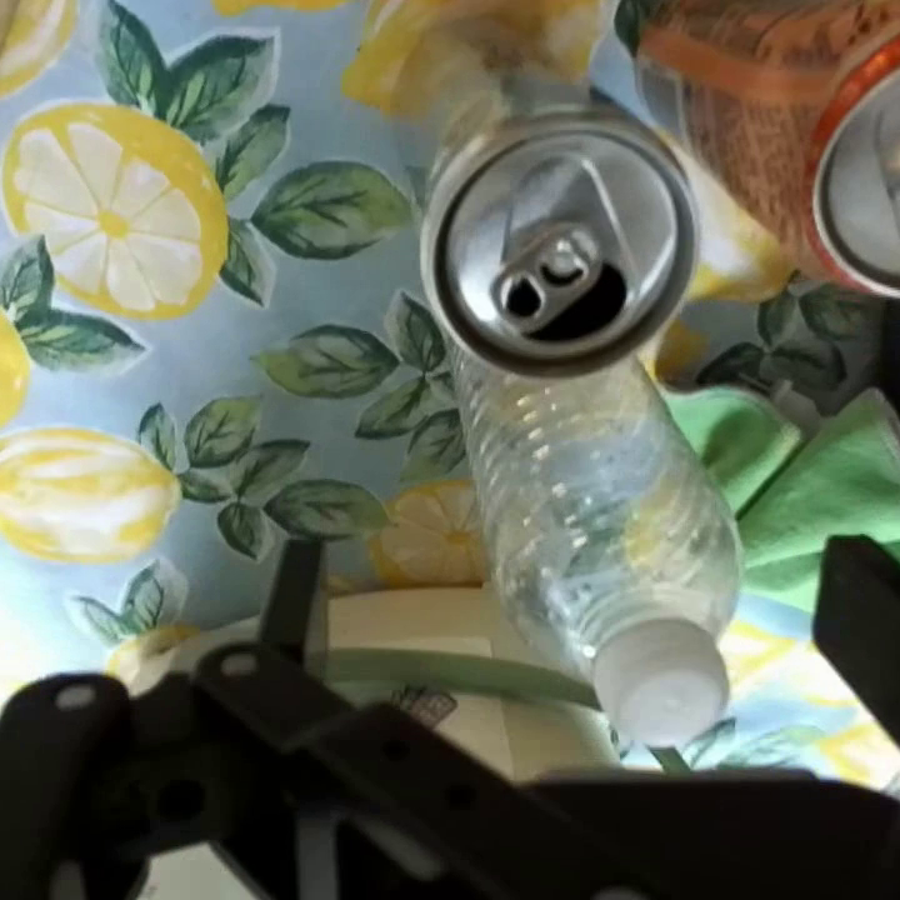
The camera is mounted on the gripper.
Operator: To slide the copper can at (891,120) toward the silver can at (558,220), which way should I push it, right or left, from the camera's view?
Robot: left
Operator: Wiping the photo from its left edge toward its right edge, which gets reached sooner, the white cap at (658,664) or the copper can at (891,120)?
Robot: the white cap
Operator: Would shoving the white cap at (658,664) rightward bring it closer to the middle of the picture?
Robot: no
